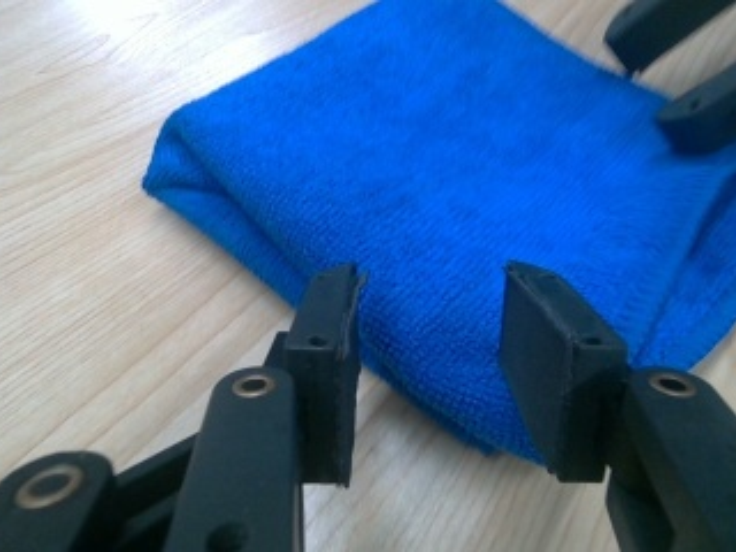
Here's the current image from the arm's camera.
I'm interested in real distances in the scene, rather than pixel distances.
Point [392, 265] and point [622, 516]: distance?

7.5 cm.

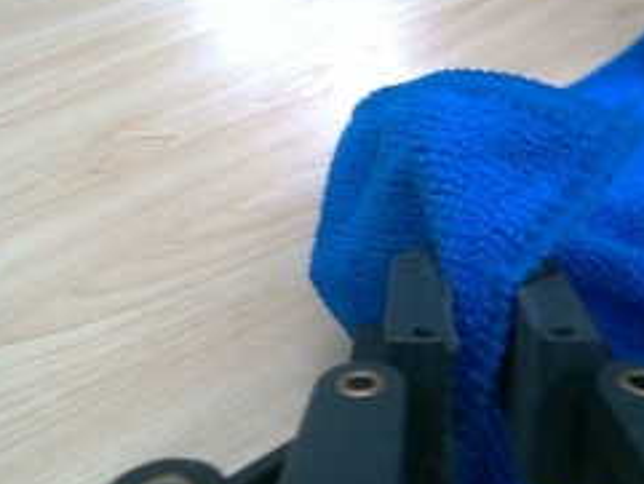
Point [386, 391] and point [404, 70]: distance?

20.5 cm.

